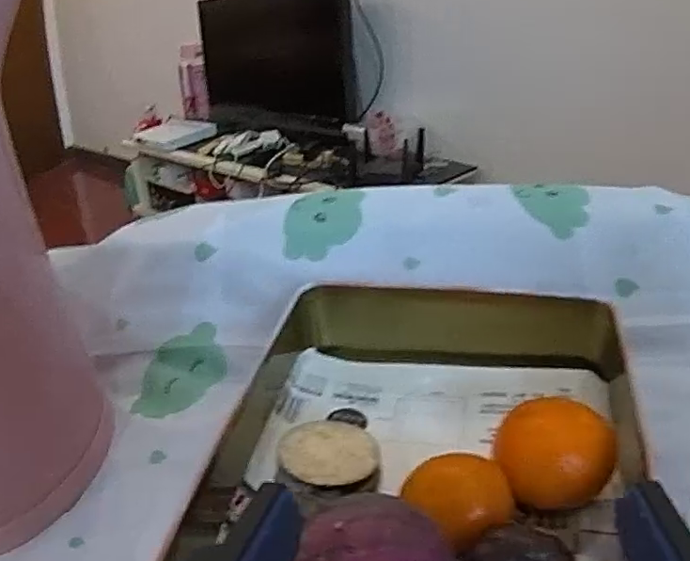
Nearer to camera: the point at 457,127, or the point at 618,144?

The point at 618,144.

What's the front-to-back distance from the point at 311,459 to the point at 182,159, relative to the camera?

Roughly 180 cm.

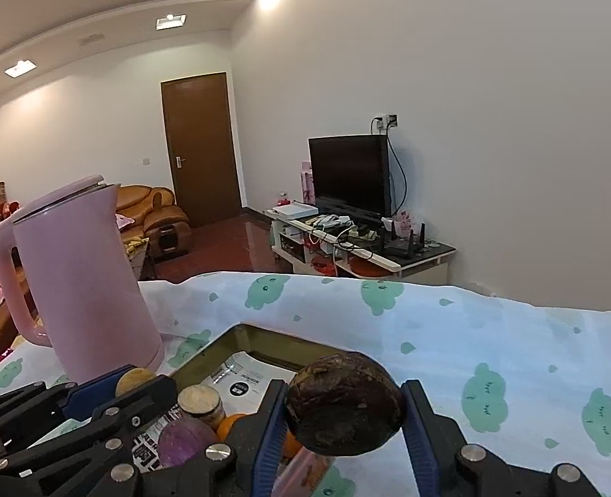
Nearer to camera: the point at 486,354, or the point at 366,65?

The point at 486,354.

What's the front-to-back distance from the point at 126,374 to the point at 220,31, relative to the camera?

Roughly 368 cm.

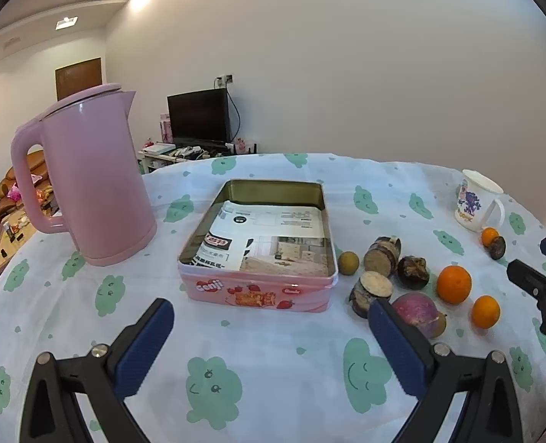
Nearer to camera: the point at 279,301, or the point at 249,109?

The point at 279,301.

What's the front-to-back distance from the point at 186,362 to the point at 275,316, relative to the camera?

Roughly 5 cm.

